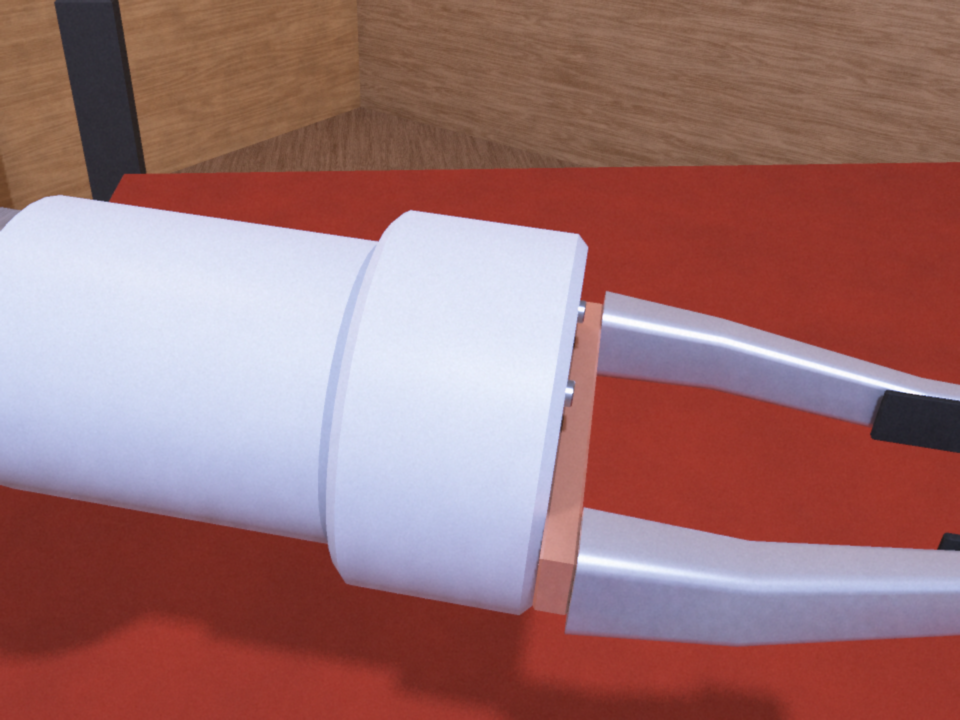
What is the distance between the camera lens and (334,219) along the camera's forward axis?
0.764 m

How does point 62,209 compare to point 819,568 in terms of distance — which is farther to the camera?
point 62,209

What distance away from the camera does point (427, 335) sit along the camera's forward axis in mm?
166

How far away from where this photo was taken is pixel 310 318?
17.6cm

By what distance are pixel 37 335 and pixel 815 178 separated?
2.643 ft

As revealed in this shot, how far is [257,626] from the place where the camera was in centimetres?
40.6

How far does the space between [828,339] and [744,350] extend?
43.2 centimetres

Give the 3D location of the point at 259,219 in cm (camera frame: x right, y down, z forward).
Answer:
(-17.3, -11.0, 76.0)

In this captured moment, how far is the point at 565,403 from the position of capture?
17.5 cm

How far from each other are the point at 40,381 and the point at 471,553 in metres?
0.085

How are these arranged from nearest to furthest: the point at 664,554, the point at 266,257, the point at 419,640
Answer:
1. the point at 664,554
2. the point at 266,257
3. the point at 419,640

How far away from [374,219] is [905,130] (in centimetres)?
184.7

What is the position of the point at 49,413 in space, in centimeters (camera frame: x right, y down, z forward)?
(-7.9, 1.0, 17.9)

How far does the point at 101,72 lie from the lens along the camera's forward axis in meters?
1.374

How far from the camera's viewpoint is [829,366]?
0.219 meters

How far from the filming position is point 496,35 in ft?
9.052

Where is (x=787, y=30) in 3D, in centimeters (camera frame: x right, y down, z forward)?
(72.4, -77.6, 228.2)

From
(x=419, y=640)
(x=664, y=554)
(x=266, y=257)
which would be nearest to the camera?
(x=664, y=554)

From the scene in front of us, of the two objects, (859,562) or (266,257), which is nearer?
(859,562)

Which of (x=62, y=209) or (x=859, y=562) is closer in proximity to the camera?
(x=859, y=562)

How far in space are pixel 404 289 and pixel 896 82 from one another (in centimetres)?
231.7

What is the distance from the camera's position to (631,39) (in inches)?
99.32

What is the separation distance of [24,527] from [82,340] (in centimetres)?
32.1
